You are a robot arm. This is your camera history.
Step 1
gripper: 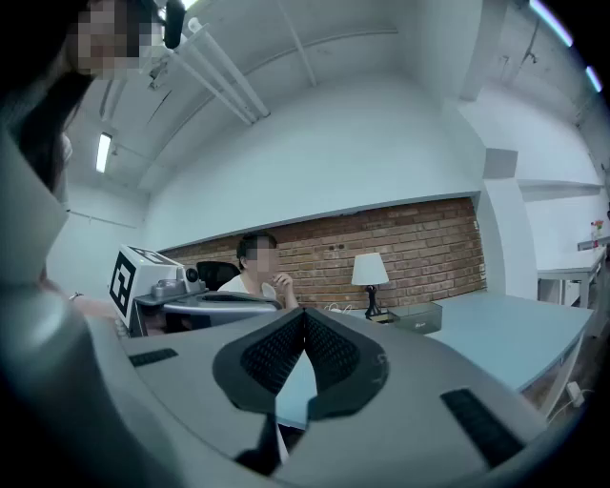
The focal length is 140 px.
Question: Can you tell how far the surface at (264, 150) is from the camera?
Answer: 125.6 cm

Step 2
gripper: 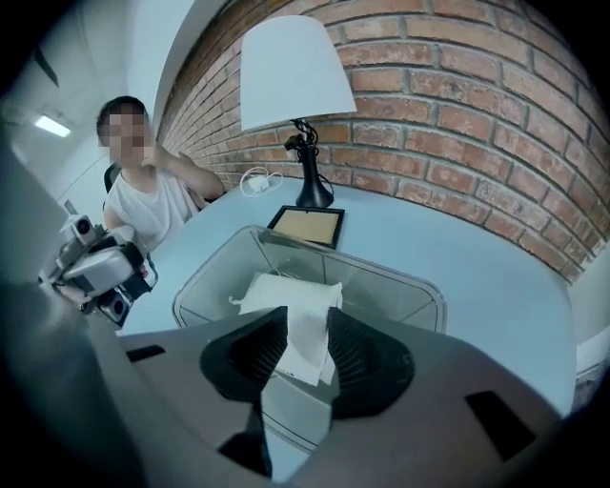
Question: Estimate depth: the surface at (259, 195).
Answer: 44.8 cm

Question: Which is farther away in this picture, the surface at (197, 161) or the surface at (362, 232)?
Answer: the surface at (197, 161)

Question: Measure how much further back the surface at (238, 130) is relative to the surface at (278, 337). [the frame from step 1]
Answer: 143.7 cm

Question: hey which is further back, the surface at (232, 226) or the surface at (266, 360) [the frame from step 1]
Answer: the surface at (232, 226)

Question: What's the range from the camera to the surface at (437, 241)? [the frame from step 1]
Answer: 78.4 cm

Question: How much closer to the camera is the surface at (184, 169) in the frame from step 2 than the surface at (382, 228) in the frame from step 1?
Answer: 52.0 cm

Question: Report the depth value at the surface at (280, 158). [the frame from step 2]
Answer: 47.5 cm

